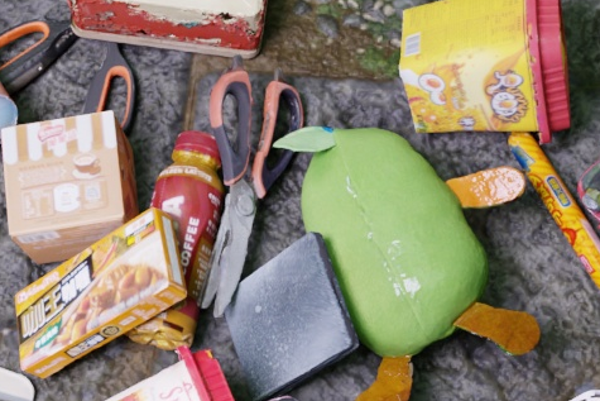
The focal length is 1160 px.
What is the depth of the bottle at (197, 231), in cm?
93.6
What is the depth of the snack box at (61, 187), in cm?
94.7
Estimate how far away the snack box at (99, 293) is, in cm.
90.5
